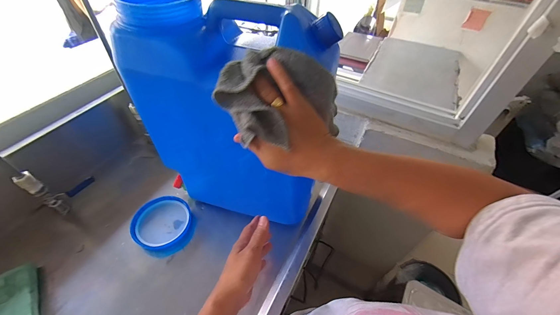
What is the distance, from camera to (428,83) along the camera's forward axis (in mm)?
983

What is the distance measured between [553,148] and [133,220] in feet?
7.408

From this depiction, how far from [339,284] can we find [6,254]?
124.0cm

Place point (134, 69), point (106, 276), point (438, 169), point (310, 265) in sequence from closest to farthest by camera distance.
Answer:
point (438, 169) < point (134, 69) < point (106, 276) < point (310, 265)

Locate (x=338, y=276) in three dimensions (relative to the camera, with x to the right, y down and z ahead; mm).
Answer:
(301, 608, 1260)

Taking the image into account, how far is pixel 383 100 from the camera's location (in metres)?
0.627

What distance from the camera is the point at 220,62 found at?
0.357m

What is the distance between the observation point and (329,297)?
122.0 centimetres

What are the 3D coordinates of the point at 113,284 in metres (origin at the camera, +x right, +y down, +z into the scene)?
(-0.325, 0.249, 0.482)

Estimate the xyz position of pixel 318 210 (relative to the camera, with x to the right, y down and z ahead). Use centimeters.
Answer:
(8.9, 12.3, 57.1)

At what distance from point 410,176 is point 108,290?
0.567 meters

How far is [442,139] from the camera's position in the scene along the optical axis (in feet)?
1.950

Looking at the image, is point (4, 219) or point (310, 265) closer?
point (4, 219)

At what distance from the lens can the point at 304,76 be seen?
292 millimetres

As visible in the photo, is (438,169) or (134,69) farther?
(134,69)

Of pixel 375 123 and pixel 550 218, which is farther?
pixel 375 123

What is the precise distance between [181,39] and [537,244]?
42.5 centimetres

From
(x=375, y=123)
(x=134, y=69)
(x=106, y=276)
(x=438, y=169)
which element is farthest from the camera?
(x=375, y=123)

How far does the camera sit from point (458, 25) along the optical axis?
109.4 cm

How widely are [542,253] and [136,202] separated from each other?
78.1cm

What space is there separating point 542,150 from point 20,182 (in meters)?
2.494

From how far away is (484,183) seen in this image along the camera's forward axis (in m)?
0.277

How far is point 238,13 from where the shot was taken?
32.1 cm
